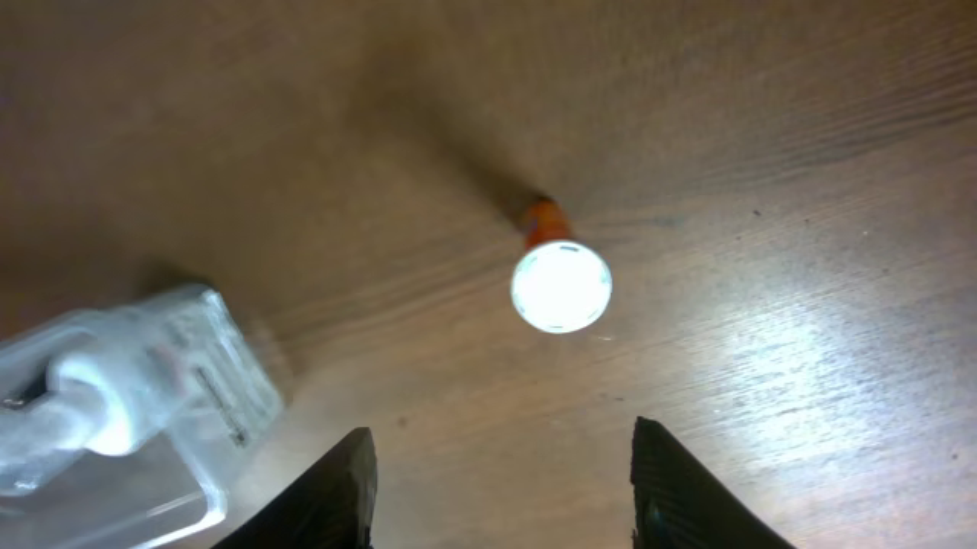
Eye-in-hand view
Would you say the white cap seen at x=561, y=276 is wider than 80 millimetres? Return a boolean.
False
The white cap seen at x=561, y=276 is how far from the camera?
177 millimetres
